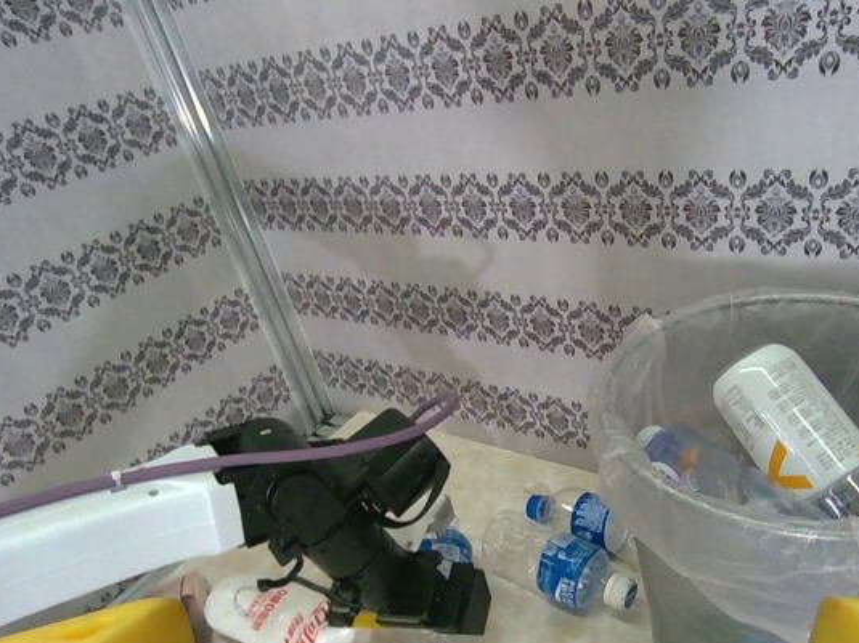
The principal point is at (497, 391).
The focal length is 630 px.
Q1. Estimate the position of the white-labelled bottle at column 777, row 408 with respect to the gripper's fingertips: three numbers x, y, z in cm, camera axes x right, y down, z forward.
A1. (18.4, -2.4, 32.2)

